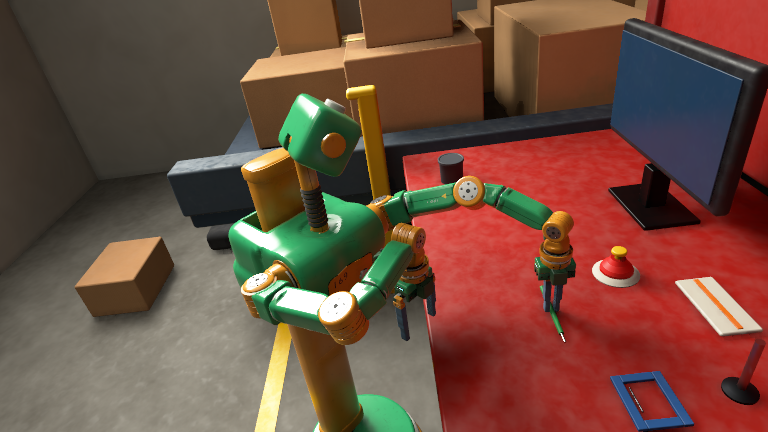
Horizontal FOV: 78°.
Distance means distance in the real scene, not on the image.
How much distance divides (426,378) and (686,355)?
3.677 feet

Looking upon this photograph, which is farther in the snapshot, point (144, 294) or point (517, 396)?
point (144, 294)

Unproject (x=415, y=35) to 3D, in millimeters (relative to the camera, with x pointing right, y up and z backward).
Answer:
(141, 809, -2112)

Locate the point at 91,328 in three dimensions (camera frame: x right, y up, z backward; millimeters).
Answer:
(-1535, -590, -2471)

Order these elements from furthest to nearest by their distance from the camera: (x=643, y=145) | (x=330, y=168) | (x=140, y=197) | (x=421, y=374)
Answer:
(x=140, y=197)
(x=421, y=374)
(x=643, y=145)
(x=330, y=168)

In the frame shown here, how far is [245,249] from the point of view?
3.476 ft

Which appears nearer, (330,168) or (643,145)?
(330,168)

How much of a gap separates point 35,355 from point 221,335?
95.4 centimetres

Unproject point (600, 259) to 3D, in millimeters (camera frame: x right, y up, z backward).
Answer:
(583, -117, -1269)

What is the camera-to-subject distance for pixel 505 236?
4.628ft

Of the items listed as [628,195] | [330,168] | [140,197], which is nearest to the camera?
[330,168]

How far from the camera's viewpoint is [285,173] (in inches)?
41.96

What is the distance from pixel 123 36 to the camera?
3.53 metres

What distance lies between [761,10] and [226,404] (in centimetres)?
230.2

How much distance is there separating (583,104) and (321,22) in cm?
171.1

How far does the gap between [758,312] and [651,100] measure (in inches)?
23.85

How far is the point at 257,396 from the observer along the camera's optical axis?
6.450ft

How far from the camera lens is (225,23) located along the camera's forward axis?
3503 millimetres

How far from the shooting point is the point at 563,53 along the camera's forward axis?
6.808 ft

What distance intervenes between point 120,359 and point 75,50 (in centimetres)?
258.4

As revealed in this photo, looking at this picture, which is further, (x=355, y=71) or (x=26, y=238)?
(x=26, y=238)

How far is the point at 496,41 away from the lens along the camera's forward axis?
2794mm

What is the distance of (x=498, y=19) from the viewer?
2.68 metres
